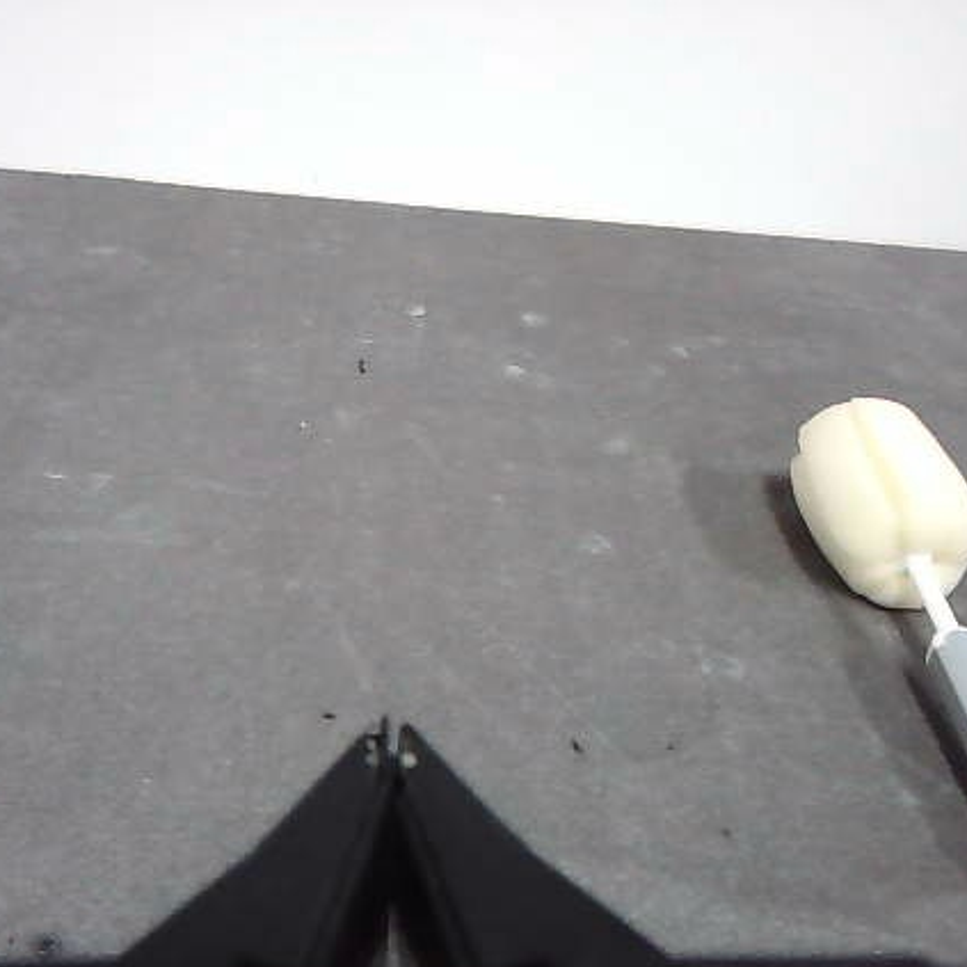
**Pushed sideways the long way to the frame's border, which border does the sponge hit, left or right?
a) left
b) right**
a)

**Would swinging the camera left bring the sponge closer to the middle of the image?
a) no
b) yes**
a)

